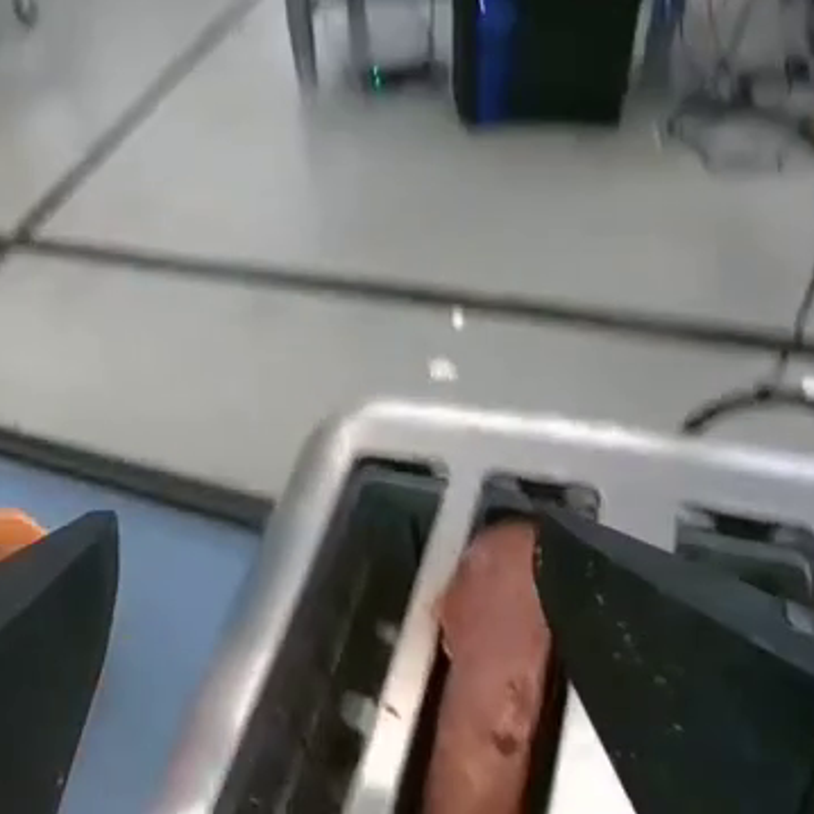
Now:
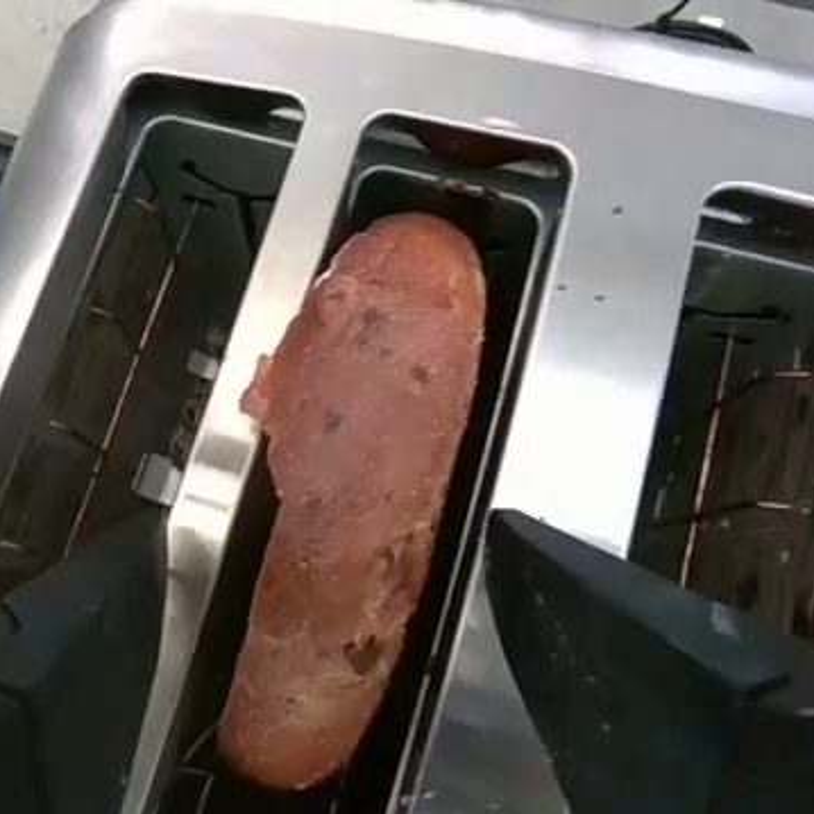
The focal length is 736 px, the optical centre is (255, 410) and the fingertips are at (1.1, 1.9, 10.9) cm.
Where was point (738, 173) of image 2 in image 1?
[688, 492]
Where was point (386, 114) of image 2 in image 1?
[496, 468]
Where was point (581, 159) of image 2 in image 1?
[605, 491]
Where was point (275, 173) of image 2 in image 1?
[433, 507]
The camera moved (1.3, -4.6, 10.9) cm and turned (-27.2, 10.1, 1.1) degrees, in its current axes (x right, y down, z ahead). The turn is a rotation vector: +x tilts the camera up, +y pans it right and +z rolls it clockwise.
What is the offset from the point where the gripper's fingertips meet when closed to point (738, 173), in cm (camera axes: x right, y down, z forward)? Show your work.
Same point in image 1: (688, 492)
Lens distortion: small
Without the rotation = (688, 492) rotated by (27.2, -10.1, -1.1) degrees = (546, 130)
Disparity in x = 546 - 738 = -192 px
Pixels from centre = 546 - 255 = 291 px
Depth = (focal length * move right - pixels from centre * move ahead) / disparity = (736 * 1.3 - 291 * 10.9) / (-192) = (956.8 - 3171.9) / (-192) = -2215.1 / (-192) = 11.5 cm
Right of the camera = (x - centre x) * depth / focal length = (738 - 255) * 11.5 / 736 = 7.5 cm
Down from the camera = (y - centre y) * depth / focal length = (173 - 410) * 11.5 / 736 = -3.7 cm
Offset = (right, down, depth) - fingertips = (7.5, -3.7, 11.5) - (1.1, 1.9, 10.9) = (6.4, -5.6, 0.6) cm
Would closing now pinch that exact spot? no
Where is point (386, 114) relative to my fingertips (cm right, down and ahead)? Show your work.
Same point in image 1: (496, 468)
Lens distortion: small
Without the rotation = (496, 468) rotated by (27.2, -10.1, -1.1) degrees = (367, 103)
Disparity in x = 367 - 386 = -19 px
Pixels from centre = 367 - 255 = 112 px
Depth = (focal length * move right - pixels from centre * move ahead) / disparity = (736 * 1.3 - 112 * 10.9) / (-19) = (956.8 - 1220.8) / (-19) = -264 / (-19) = 13.9 cm
Right of the camera = (x - centre x) * depth / focal length = (386 - 255) * 13.9 / 736 = 2.5 cm
Down from the camera = (y - centre y) * depth / focal length = (114 - 410) * 13.9 / 736 = -5.6 cm
Offset = (right, down, depth) - fingertips = (2.5, -5.6, 13.9) - (1.1, 1.9, 10.9) = (1.4, -7.5, 3.0) cm
Would closing now pinch that exact spot? no
